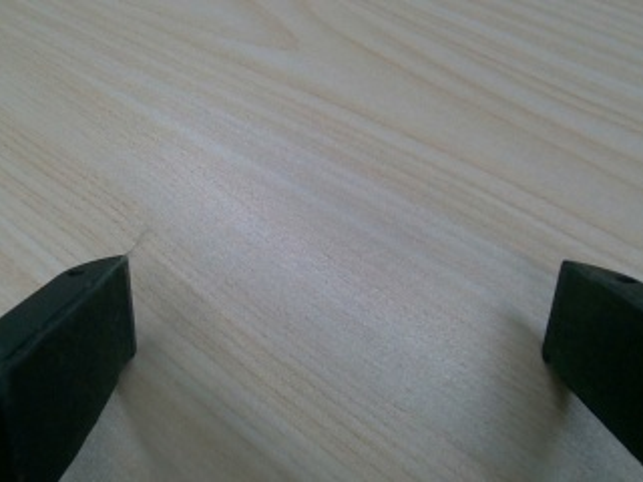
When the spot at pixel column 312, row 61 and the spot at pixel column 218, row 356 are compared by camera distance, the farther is the spot at pixel column 312, row 61.
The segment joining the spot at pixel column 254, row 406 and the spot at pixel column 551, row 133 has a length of 11cm.
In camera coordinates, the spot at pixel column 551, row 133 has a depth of 13cm.
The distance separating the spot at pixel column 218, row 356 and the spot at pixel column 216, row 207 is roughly 4cm.
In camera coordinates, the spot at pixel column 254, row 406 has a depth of 9cm.
